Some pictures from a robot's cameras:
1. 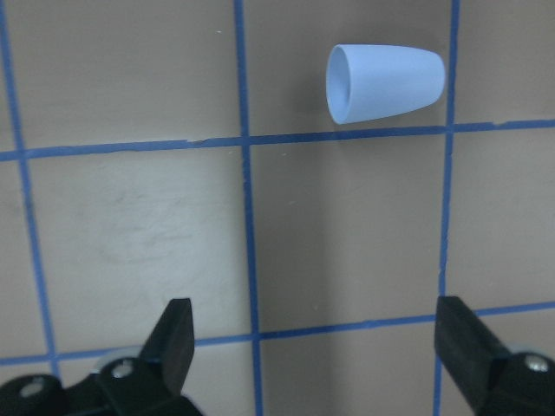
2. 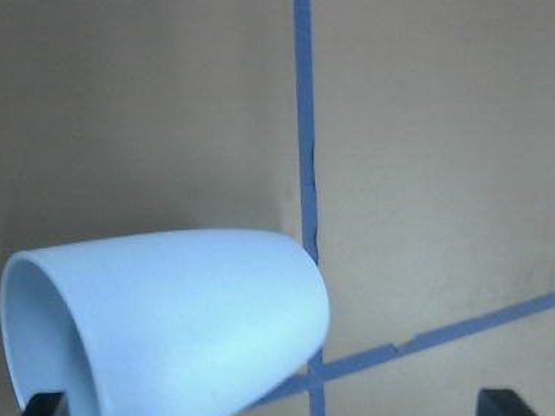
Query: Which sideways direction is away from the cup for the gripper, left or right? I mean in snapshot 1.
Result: left
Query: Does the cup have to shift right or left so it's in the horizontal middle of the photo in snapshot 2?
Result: right
